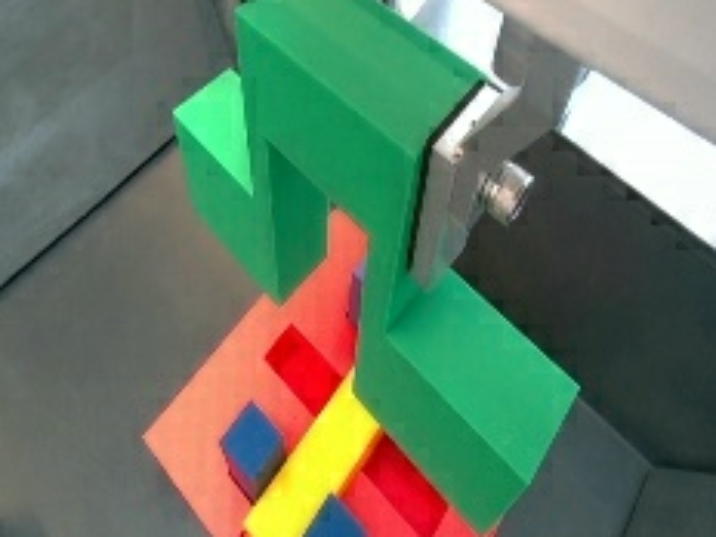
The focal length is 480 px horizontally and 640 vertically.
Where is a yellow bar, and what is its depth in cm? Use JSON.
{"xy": [344, 436], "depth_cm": 33.9}
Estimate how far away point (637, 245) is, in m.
0.341
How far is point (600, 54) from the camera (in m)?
0.065
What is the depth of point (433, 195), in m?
0.112
